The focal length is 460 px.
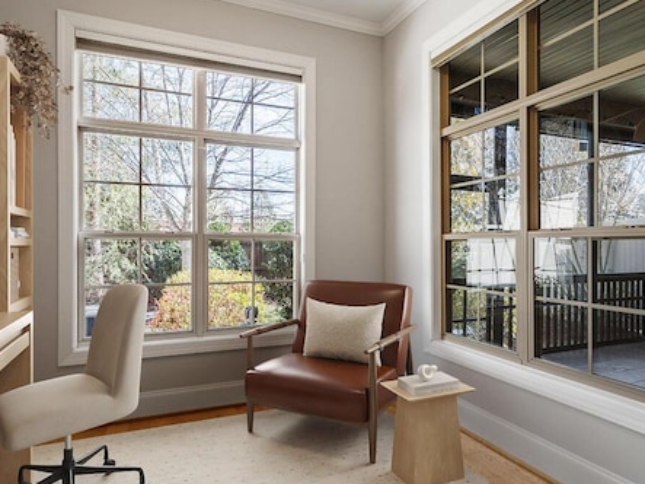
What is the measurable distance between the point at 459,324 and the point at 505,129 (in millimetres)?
1290

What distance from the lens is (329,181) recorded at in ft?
12.0

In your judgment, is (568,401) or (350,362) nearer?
(568,401)

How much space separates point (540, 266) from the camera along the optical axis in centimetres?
242

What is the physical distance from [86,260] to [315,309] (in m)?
1.55

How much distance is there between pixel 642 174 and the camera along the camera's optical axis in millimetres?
1889

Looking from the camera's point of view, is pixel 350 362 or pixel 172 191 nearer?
pixel 350 362

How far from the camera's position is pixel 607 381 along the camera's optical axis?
2003mm

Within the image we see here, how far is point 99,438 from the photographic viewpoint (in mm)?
2810

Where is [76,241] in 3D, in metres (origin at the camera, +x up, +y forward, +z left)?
(0.00, 3.06, 1.58)

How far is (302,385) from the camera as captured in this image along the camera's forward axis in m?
2.50

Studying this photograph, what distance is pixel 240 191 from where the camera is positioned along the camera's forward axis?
352 cm

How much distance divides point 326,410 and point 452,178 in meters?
1.74

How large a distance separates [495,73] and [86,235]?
9.19 feet

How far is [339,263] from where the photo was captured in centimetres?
371

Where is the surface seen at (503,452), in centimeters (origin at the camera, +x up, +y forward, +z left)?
(-117, 250, -101)

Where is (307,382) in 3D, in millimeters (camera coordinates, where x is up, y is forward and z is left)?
(-762, 2495, 74)

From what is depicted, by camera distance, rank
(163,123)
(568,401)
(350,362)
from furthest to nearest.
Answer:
1. (163,123)
2. (350,362)
3. (568,401)

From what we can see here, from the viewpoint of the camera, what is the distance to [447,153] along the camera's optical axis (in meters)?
3.18

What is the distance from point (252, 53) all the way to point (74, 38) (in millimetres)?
1135

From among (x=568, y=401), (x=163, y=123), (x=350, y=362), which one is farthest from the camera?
(x=163, y=123)

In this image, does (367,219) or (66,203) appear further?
(367,219)

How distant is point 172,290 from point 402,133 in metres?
2.07
